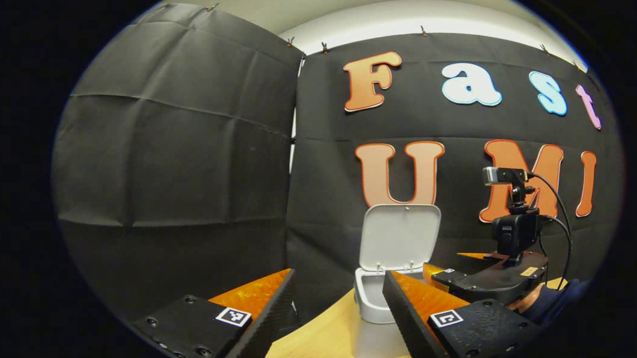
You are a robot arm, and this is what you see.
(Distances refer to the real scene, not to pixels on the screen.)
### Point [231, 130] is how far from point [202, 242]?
My estimate is 44.5 cm.

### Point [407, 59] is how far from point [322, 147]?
My estimate is 63.0 cm.

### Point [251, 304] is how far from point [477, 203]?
My estimate is 70.6 cm.

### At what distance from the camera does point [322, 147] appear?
86.0 cm from the camera.

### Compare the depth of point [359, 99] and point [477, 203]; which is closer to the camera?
Point [477, 203], by the look of it.

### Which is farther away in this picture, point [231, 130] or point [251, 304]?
Point [231, 130] is further.

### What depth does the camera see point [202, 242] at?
Approximately 51.3 cm.

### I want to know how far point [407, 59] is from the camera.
Point [407, 59] sits about 64.4 cm away.

